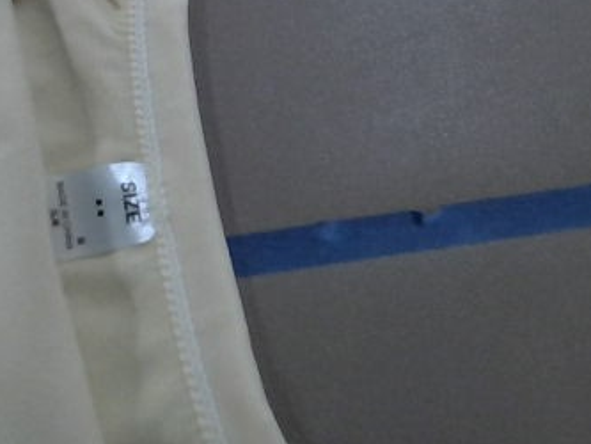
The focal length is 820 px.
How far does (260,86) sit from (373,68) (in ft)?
0.09

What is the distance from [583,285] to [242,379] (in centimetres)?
7.8

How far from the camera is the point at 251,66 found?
0.670 ft

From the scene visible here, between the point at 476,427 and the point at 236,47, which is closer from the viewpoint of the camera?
the point at 476,427

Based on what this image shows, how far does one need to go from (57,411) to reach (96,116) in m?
0.07

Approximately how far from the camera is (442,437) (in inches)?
6.94

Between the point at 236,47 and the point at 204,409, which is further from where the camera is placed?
the point at 236,47

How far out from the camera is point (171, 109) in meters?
0.20

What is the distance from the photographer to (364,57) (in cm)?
20.6

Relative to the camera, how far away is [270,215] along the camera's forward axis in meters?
0.19

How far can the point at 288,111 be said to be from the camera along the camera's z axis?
7.89 inches

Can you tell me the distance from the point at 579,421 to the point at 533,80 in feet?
0.26

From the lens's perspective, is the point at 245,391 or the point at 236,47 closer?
the point at 245,391

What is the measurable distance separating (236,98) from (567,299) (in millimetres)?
88

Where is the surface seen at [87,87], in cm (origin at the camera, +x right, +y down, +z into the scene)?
(-5.2, -3.3, 19.9)

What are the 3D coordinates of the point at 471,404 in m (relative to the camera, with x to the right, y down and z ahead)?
(0.036, 0.037, 0.179)

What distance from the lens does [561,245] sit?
191 millimetres

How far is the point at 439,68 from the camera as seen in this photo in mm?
206

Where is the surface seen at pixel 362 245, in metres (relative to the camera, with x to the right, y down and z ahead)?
(0.015, 0.005, 0.190)

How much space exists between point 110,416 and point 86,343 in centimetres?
1.6

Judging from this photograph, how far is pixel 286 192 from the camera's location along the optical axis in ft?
0.64
